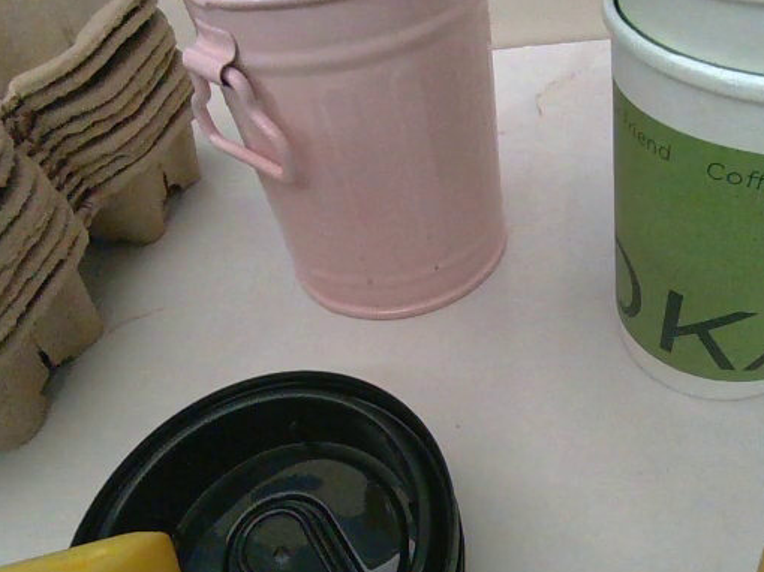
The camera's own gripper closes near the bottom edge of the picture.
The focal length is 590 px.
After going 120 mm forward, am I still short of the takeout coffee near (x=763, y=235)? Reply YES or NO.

NO

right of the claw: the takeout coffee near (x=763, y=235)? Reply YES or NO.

YES

